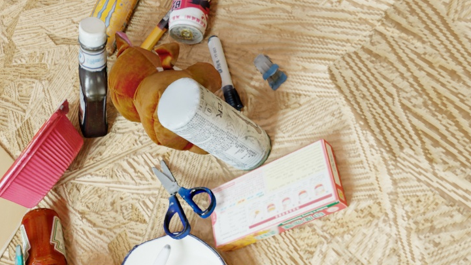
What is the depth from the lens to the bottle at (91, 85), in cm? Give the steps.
Edges: (92, 16), (93, 137)
True size across the line of sight ≈ 17.1 cm
Size in pixels = √((93 − 92)² + (137 − 16)²) = 121 px
Focal length ≈ 600 px
Distance from the camera = focal length × true size ÷ size in pixels = 600 × 17.1 ÷ 121 = 84.8 cm
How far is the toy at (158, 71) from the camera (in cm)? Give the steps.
Edges: (110, 69), (219, 90)
True size across the line of sight ≈ 14.4 cm
Size in pixels = √((219 − 110)² + (90 − 69)²) = 111 px
Distance from the camera = focal length × true size ÷ size in pixels = 600 × 14.4 ÷ 111 = 77.8 cm
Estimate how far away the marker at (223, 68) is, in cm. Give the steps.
Edges: (210, 36), (236, 109)
True size across the line of sight ≈ 10.2 cm
Size in pixels = √((236 − 210)² + (109 − 36)²) = 77 px
Distance from the camera = focal length × true size ÷ size in pixels = 600 × 10.2 ÷ 77 = 79.5 cm
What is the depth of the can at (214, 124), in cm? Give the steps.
Edges: (162, 93), (268, 156)
True size across the line of sight ≈ 13.8 cm
Size in pixels = √((268 − 162)² + (156 − 93)²) = 123 px
Distance from the camera = focal length × true size ÷ size in pixels = 600 × 13.8 ÷ 123 = 67.3 cm
